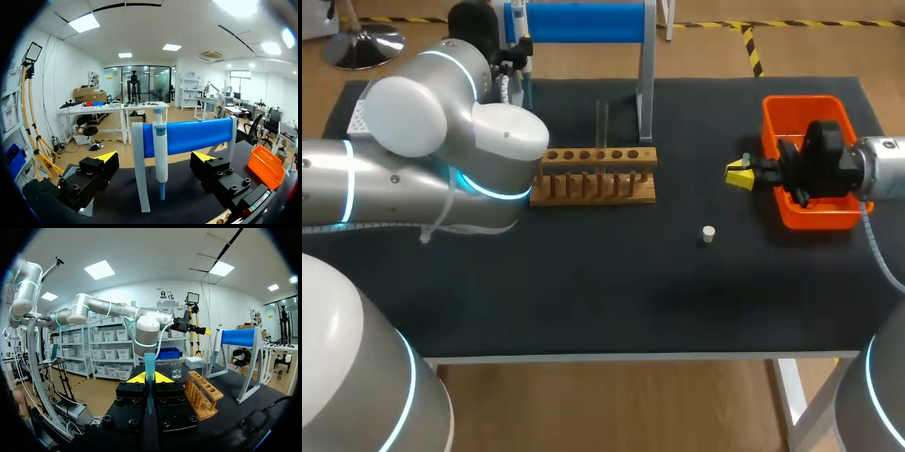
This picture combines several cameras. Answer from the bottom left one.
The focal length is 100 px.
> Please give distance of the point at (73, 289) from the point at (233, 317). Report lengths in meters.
Around 5.36 meters.
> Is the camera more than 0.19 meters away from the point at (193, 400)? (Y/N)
Y.
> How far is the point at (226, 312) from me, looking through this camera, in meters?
Around 2.44 meters.
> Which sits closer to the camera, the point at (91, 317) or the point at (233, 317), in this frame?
The point at (91, 317).
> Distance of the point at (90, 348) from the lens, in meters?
Around 2.09 meters.
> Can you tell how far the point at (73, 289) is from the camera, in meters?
Around 2.13 meters.
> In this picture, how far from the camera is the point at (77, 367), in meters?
Around 2.15 meters.
